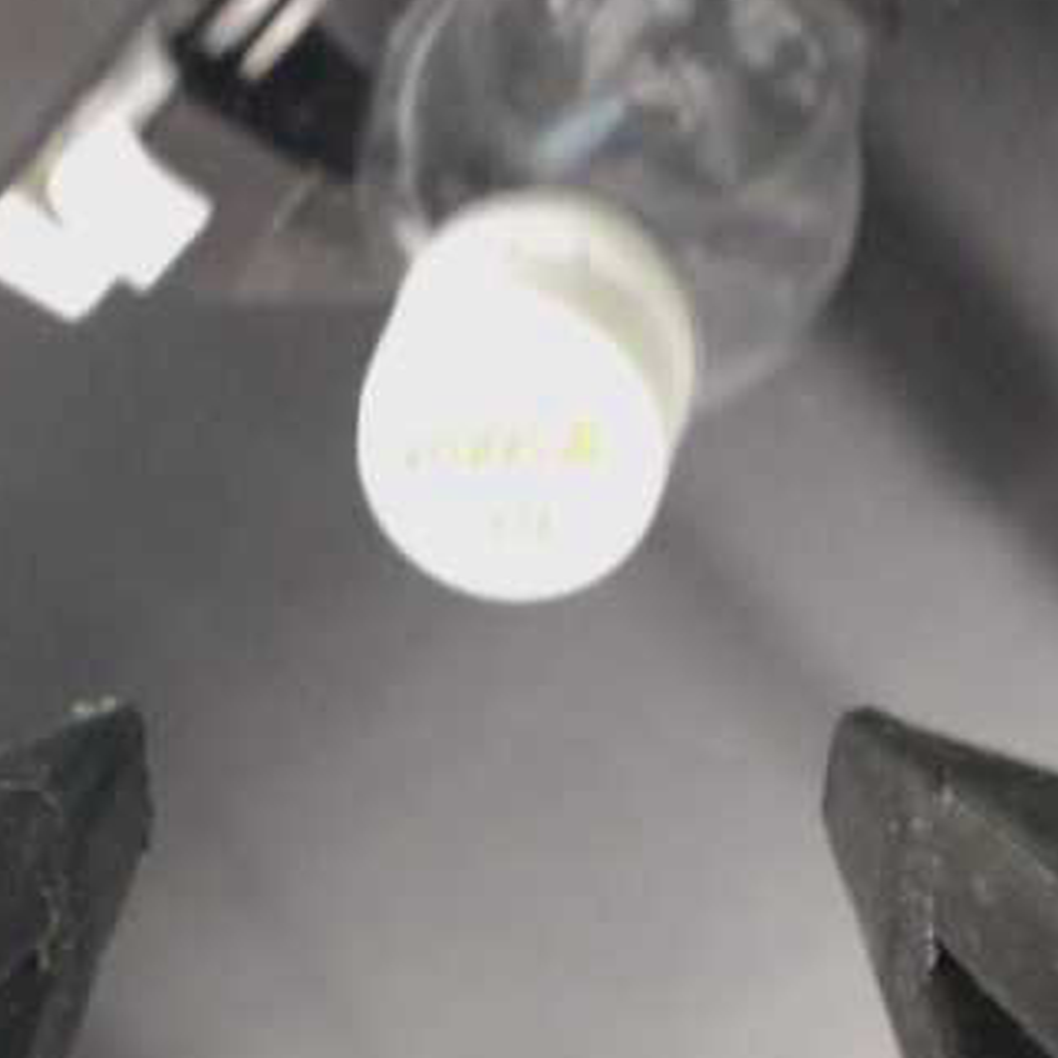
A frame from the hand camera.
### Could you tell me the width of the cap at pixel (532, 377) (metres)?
Close to 0.030 m.

